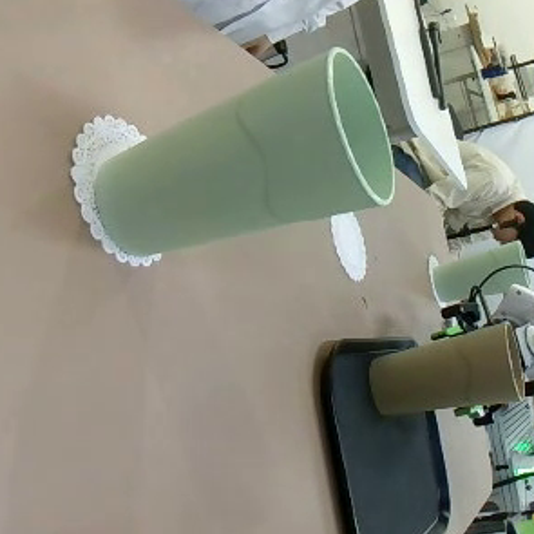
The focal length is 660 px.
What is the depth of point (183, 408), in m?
0.405
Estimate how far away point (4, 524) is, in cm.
25.6
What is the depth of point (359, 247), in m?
0.786
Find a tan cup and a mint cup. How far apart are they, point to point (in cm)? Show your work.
Tan cup: at (469, 368), depth: about 66.0 cm
Mint cup: at (297, 149), depth: about 30.6 cm
Offset in the image plane: about 20.5 cm
Depth offset = 66.0 - 30.6 = 35.4 cm
Straight-line distance = sqrt(offset in the image plane^2 + depth offset^2) = sqrt(20.5^2 + 35.4^2) = 40.9 cm
